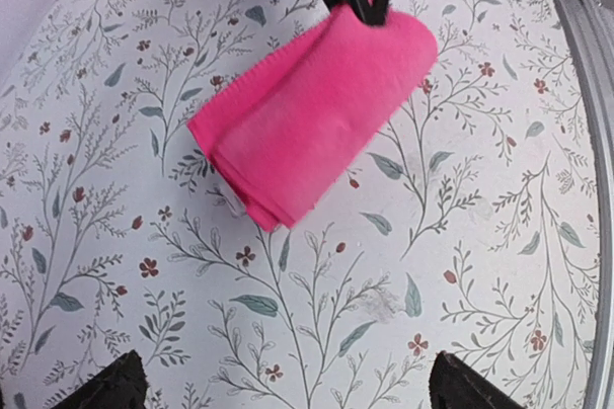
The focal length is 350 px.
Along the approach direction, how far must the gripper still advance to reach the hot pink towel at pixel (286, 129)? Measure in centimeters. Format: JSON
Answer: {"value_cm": 11.2}
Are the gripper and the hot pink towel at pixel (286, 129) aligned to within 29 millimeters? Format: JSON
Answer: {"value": false}
